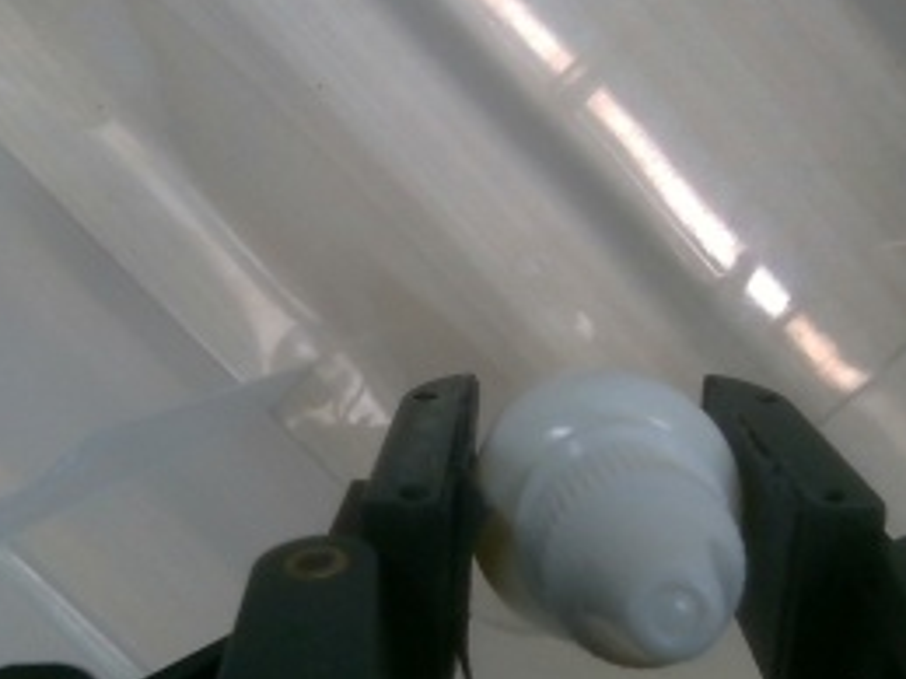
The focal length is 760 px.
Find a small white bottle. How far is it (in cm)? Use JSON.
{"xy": [606, 516], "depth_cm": 7.3}
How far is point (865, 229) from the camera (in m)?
0.174
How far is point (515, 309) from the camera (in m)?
0.177
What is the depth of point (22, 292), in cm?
17.5
